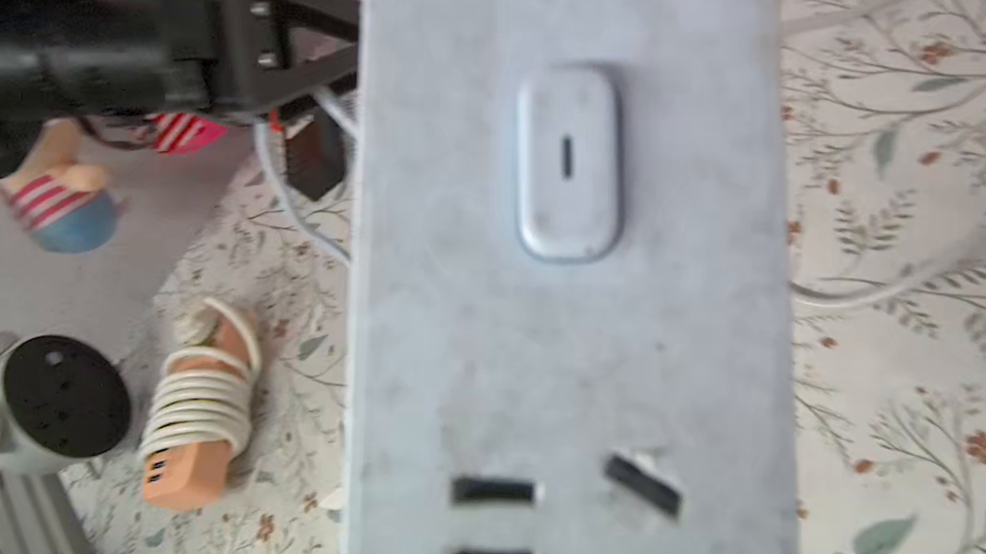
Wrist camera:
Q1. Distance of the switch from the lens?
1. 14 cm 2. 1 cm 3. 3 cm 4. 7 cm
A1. 4. 7 cm

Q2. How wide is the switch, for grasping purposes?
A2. 1 cm.

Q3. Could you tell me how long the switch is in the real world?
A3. 2 cm.

